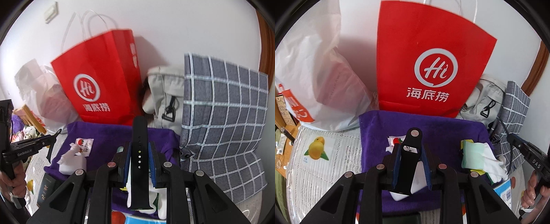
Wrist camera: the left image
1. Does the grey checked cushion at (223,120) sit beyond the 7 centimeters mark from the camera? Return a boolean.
true
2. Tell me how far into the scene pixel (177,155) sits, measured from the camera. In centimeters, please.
The depth is 21.3 centimeters.
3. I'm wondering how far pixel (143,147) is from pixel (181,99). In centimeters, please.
They're about 14.6 centimeters apart.
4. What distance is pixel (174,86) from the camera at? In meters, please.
About 0.208 meters.
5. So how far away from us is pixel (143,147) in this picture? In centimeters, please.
11.7 centimeters, roughly.
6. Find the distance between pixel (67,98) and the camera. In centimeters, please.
Looks like 34.9 centimeters.
